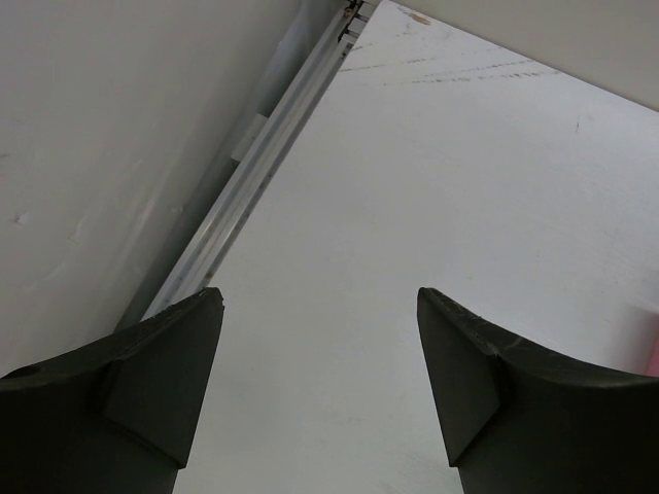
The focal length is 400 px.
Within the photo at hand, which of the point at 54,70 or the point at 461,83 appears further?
the point at 461,83

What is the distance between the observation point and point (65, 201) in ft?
1.029

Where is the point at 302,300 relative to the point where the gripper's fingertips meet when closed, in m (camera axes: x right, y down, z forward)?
(-0.026, 0.034, 0.281)

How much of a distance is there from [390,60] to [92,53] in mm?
350

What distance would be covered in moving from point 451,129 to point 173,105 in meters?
0.311

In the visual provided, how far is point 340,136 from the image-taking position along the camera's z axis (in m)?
0.480

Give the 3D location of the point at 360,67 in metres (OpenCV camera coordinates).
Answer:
(0.036, -0.233, 0.505)

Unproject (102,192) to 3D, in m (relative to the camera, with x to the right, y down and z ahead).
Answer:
(-0.201, -0.052, 0.349)

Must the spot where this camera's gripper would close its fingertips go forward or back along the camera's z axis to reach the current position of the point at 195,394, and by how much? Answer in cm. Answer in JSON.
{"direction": "back", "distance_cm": 2.8}

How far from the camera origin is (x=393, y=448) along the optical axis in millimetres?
393

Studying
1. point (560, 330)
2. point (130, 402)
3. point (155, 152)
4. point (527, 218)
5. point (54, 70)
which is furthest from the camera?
point (527, 218)

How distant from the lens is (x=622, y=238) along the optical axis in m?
0.447

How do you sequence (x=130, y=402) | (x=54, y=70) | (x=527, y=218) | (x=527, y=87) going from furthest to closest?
(x=527, y=87) → (x=527, y=218) → (x=54, y=70) → (x=130, y=402)

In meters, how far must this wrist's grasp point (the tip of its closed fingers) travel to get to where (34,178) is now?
0.250

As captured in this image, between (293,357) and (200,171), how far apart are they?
25.5cm

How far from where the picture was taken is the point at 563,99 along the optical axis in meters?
0.492

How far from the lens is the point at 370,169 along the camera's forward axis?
469mm

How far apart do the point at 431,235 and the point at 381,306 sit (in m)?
0.098

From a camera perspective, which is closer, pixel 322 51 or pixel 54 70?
pixel 54 70

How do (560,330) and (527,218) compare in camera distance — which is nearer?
(560,330)

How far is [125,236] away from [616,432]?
17.37 inches

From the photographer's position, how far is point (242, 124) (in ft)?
1.746

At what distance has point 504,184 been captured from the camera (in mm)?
464

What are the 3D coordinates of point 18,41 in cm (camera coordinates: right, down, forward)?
(-17.9, -12.0, 22.8)

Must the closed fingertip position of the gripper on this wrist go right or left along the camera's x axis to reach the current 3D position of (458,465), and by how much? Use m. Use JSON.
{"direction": "right", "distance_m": 0.038}

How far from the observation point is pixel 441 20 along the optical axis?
1.719 feet

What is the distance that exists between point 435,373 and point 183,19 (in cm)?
36.0
